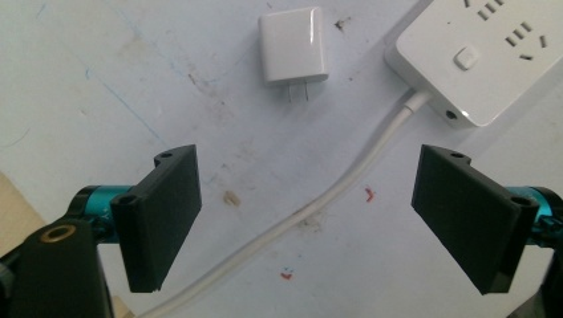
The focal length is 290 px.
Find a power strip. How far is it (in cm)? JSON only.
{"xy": [495, 56], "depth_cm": 18.8}
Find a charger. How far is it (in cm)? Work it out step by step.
Location: (294, 44)
Endpoints: (260, 50), (324, 43)
Span in the image = √((324 - 260)² + (50 - 43)²) = 64 px
Real span ≈ 4.4 cm
Distance from the camera = focal length × real span / span in the image = 290 × 4.4 / 64 = 19.9 cm
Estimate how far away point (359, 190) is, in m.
0.230
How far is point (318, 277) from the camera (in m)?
0.237
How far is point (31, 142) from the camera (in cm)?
25.5
